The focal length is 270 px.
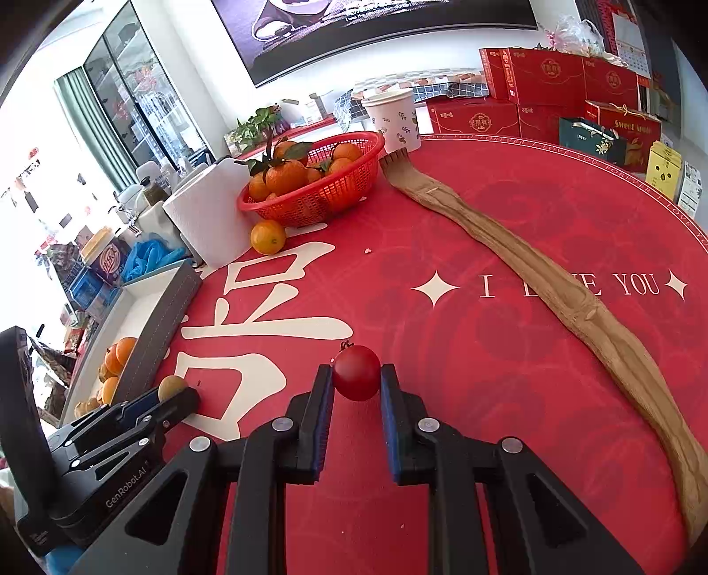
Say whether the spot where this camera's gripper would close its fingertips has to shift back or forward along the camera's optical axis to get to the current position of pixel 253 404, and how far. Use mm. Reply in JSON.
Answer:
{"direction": "forward", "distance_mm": 23}

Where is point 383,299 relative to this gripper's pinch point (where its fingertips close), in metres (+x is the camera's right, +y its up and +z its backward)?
(0.016, 0.038, -0.042)

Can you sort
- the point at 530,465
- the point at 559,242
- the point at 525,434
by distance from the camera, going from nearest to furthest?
1. the point at 530,465
2. the point at 525,434
3. the point at 559,242

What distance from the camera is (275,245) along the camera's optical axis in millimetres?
240

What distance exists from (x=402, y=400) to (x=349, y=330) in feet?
0.262

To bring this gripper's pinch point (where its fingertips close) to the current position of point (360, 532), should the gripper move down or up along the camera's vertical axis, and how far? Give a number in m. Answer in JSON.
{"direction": "down", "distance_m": 0.065}

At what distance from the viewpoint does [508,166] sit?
0.755 feet

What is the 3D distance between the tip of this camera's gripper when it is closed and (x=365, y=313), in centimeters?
5.0

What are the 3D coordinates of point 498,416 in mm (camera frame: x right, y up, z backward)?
(64, -51, -104)

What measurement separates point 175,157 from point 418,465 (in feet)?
8.339

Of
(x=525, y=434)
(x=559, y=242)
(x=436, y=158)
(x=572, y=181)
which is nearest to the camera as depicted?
(x=525, y=434)

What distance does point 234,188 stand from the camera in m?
0.262

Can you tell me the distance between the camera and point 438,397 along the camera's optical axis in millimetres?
121

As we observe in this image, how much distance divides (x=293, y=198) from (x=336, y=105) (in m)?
1.513

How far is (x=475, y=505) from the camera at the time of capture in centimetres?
4.5

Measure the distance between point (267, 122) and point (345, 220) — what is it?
181.0cm

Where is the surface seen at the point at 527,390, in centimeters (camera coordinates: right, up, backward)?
(8.0, -4.1, -10.5)

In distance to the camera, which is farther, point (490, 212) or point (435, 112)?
point (435, 112)

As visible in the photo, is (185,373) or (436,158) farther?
(436,158)

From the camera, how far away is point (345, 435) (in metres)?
0.123

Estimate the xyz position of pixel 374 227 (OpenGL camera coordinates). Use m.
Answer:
(0.015, 0.064, -0.227)

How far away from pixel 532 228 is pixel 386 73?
1741 mm

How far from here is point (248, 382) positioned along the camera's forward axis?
0.164 metres

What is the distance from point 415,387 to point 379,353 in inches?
1.15

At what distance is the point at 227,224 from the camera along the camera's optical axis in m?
0.257

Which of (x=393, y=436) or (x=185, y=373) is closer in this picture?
(x=393, y=436)

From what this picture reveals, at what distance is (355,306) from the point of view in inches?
6.93
